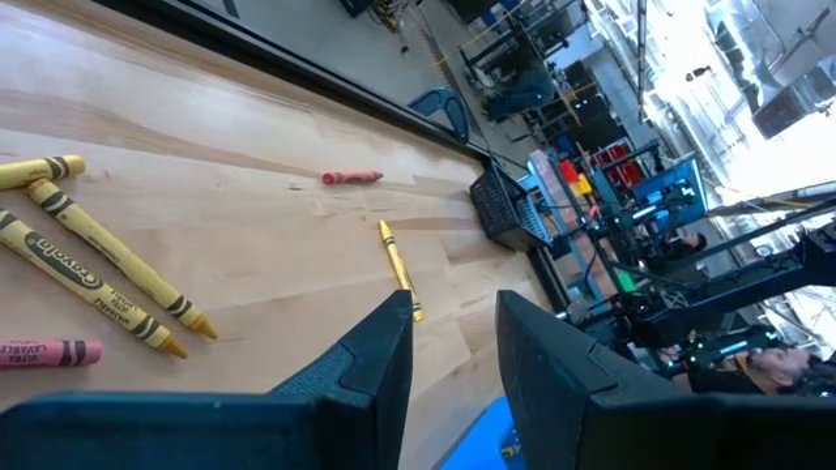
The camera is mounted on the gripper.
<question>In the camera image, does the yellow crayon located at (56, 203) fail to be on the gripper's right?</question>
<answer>yes</answer>
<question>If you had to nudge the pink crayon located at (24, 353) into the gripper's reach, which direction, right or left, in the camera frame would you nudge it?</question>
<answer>right</answer>
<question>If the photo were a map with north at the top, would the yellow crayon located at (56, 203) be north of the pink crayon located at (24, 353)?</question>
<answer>yes</answer>
